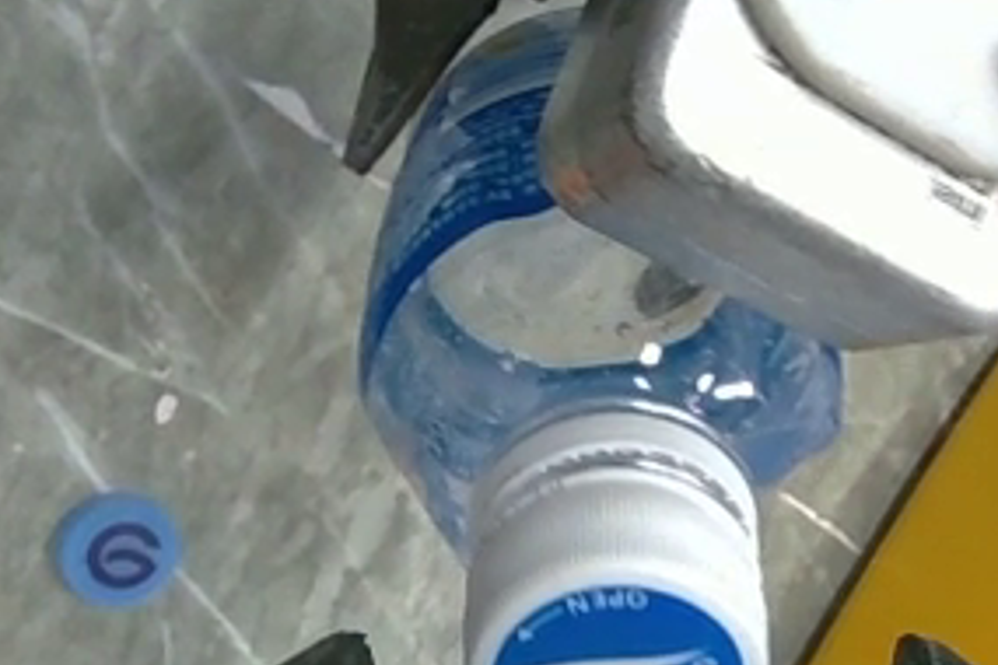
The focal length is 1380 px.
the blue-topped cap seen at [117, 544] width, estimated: 32 millimetres
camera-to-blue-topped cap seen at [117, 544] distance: 373 millimetres
